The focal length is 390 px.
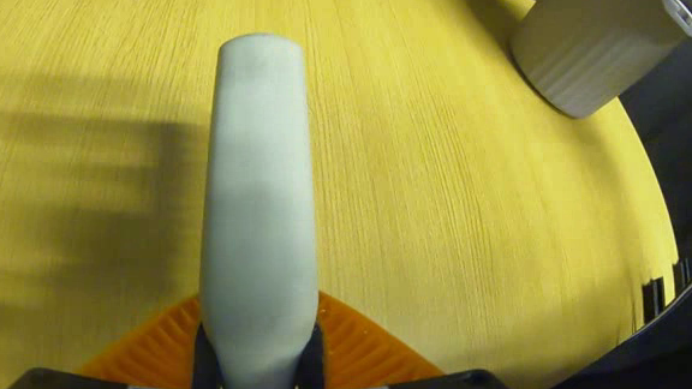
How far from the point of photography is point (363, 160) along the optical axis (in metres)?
0.293

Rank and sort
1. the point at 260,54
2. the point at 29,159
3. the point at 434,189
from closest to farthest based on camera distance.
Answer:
the point at 260,54 < the point at 29,159 < the point at 434,189

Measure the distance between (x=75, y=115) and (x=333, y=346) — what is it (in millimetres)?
232

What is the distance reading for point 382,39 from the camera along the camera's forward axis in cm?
36.9

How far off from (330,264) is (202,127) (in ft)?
0.452

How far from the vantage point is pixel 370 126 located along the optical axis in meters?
0.310

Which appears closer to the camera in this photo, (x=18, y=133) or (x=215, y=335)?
(x=215, y=335)

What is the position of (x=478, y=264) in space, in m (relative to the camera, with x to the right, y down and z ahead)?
(0.109, 0.067, 0.297)

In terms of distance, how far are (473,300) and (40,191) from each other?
0.316m

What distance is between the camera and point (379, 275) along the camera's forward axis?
0.848 ft

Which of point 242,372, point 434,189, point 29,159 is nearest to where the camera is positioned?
point 242,372

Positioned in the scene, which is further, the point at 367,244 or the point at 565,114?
the point at 565,114

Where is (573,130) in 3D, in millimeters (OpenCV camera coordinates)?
(314, -77, 450)

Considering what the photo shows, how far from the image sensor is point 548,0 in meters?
0.393

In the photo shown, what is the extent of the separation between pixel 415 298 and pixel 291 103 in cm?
18.9

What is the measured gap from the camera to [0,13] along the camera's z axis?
0.644ft

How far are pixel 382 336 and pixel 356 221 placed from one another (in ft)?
0.502

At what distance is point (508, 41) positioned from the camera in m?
0.486

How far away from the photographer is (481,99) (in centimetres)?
39.1

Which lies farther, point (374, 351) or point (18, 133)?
point (18, 133)

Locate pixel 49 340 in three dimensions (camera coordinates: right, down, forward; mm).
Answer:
(-154, 106, 155)

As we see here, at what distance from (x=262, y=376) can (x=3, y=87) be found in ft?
0.916

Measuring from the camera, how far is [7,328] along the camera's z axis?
0.472 ft
